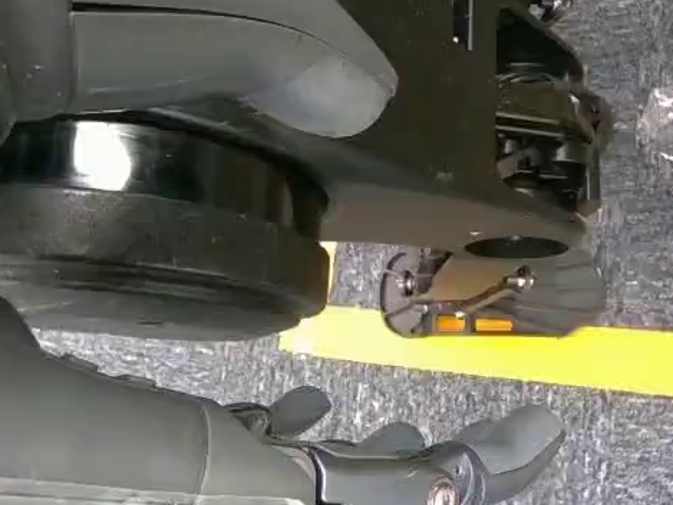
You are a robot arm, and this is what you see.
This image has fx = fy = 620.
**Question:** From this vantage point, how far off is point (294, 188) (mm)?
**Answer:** 175 mm

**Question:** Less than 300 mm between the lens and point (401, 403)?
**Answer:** no

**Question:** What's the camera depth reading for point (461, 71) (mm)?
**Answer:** 212 mm

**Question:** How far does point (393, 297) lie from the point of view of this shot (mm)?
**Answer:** 700 mm

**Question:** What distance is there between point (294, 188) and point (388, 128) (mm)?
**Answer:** 35 mm

